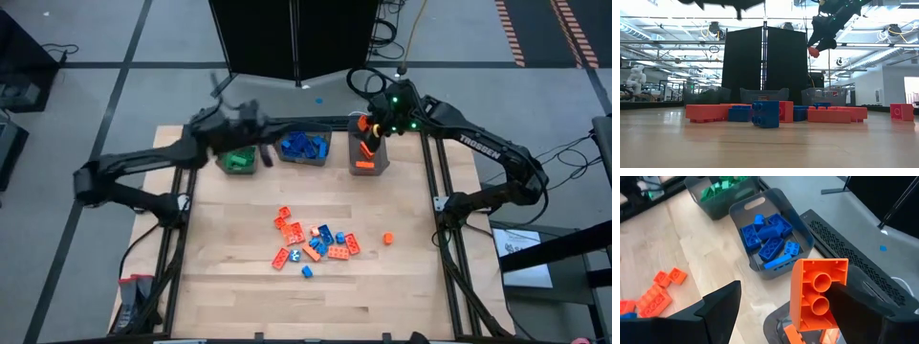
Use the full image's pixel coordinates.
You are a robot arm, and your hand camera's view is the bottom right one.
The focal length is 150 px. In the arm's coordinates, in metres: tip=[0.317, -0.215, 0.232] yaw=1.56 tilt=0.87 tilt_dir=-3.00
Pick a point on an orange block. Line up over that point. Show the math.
Orange block: at (818, 294)
Where the gripper would land: (786, 290)
Error right in the picture ≈ 0.023 m
Error up in the picture ≈ -0.007 m
Picture right, in the arm's axes = (cos(yaw), sin(yaw)) = (cos(1.56), sin(1.56)) = (0.011, 1.000)
Picture up, in the arm's axes = (-sin(yaw), cos(yaw)) = (-1.000, 0.011)
Move = error right × picture right + error up × picture up = 0.023 × (0.011, 1.000) + (-0.007) × (-1.000, 0.011) = (0.007, 0.023) m
Goal = tip + move = (0.317, -0.215) + (0.007, 0.023) = (0.324, -0.192) m
Length of the move = √(0.007² + 0.023²) = 0.024 m
Lined up before the move (within 0.02 m)? 0.024 ≥ 0.02, so no
